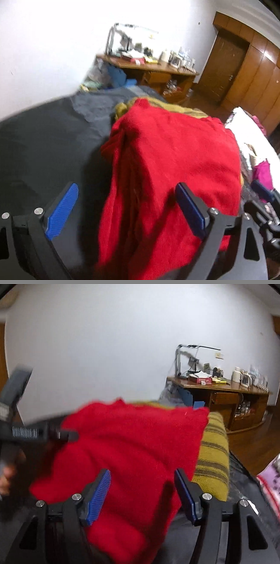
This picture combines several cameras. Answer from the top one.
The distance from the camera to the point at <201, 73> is 123.4 in.
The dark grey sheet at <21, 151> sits 7.9 in from the camera.
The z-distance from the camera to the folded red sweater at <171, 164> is 5.2 in.
